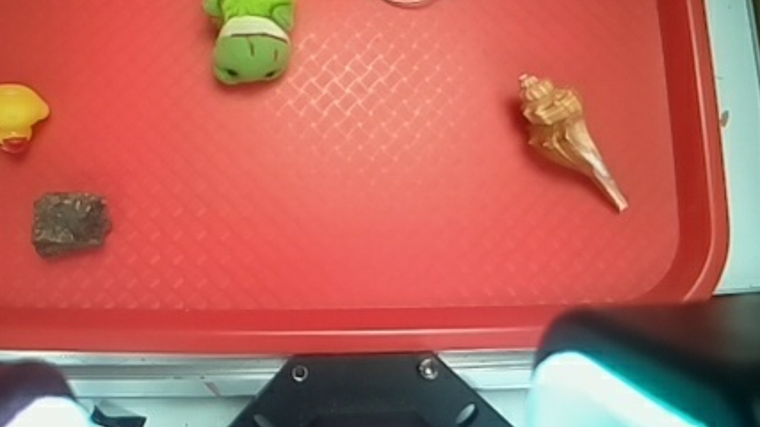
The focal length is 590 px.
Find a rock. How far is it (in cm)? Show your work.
Location: (70, 225)
Edge pixels: (32, 225), (111, 225)
Apparent size = 111 - 32 = 79 px
Actual size ~ 3.4 cm
Depth = focal length * actual size / apparent size = 590 * 3.4 / 79 = 25.4 cm
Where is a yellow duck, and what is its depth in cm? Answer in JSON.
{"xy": [9, 114], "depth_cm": 26.8}
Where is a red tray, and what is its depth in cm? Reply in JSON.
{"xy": [312, 294], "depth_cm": 28.0}
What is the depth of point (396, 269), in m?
0.281
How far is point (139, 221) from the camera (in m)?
0.284
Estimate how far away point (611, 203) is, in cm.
28.5
